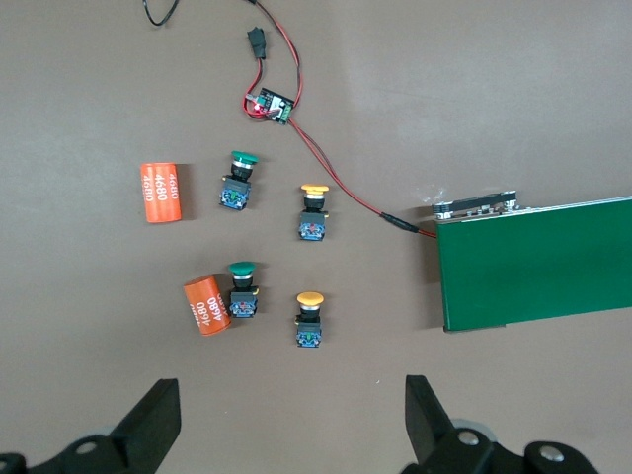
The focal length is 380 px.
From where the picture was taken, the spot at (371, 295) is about 586 millimeters away.
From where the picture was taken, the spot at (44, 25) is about 521 millimeters away.
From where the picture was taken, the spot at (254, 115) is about 532 millimeters away.
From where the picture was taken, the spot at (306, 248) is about 575 millimeters away.
